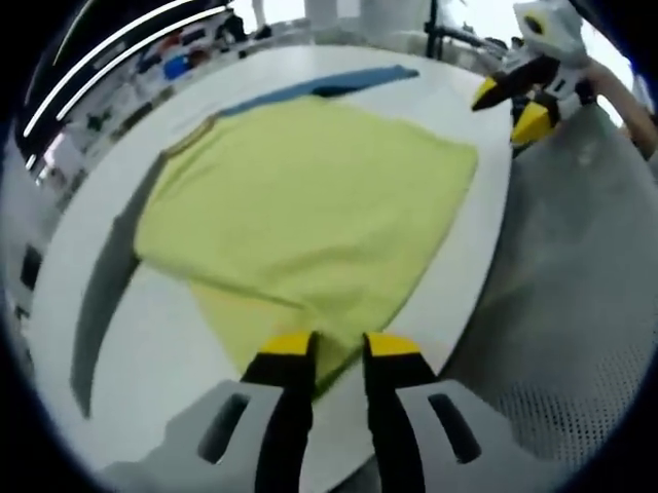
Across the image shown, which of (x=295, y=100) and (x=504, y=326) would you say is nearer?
(x=504, y=326)

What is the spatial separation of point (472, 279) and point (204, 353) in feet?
0.679

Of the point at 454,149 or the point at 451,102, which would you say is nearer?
the point at 454,149

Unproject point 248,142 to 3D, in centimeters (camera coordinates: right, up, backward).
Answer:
(-11.4, 12.8, -24.7)

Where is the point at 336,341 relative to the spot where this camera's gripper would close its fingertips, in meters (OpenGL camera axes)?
(0.003, -0.011, 0.001)

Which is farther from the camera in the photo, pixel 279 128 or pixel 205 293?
pixel 279 128

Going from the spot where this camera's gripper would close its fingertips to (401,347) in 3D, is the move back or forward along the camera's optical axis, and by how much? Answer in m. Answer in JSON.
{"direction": "back", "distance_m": 0.033}

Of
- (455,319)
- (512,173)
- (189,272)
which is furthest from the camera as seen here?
(512,173)

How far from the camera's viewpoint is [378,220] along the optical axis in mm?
167

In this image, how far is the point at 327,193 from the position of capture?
0.185m

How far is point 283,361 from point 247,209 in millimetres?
143

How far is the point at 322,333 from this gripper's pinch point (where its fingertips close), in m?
0.009

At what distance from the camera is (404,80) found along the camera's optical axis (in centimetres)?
34.7

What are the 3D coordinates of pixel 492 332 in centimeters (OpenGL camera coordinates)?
(12.7, -7.4, -13.2)

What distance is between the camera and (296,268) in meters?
0.149

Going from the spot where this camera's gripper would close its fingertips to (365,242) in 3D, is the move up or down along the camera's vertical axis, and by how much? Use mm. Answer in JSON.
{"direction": "up", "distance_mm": 49}

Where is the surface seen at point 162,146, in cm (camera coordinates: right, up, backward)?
(-35.5, 19.4, -31.1)

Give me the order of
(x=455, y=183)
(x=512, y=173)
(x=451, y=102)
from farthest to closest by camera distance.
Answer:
1. (x=451, y=102)
2. (x=512, y=173)
3. (x=455, y=183)

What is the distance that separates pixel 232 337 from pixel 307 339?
6.5 centimetres

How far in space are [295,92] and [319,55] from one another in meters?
0.403

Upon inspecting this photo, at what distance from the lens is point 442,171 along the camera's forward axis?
193mm

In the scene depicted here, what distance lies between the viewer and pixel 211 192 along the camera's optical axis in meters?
0.203

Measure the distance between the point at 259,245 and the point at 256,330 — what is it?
0.064m

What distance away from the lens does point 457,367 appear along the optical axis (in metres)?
0.124

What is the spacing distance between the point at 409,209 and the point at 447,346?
11.0cm

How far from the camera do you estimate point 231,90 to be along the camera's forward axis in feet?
1.363

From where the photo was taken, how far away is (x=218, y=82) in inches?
20.46
